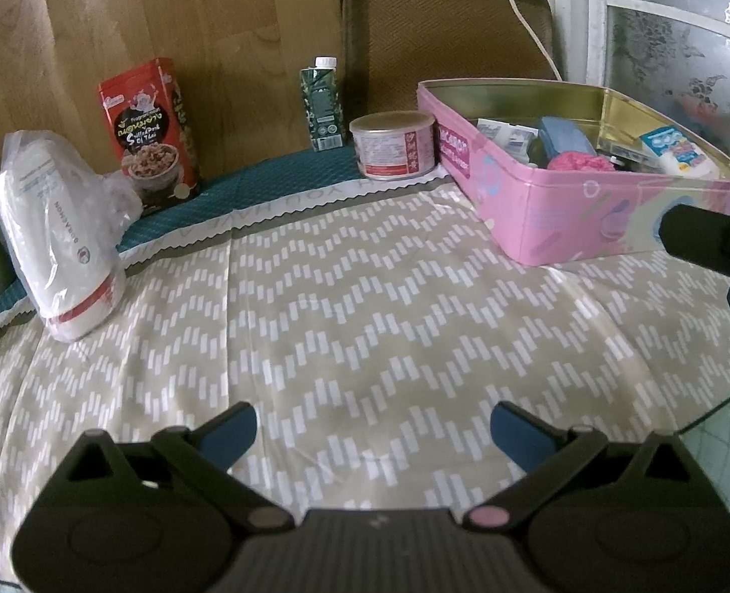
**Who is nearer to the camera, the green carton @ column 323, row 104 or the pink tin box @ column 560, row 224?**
The pink tin box

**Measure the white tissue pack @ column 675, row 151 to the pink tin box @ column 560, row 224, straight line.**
Approximately 23.7 centimetres

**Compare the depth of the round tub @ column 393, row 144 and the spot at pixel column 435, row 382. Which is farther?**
The round tub @ column 393, row 144

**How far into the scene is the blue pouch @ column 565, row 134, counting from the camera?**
Approximately 31.6 centimetres

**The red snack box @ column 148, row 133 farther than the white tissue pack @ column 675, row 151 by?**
Approximately 7.6 centimetres

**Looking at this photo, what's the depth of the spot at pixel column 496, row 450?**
Approximately 14.2 centimetres

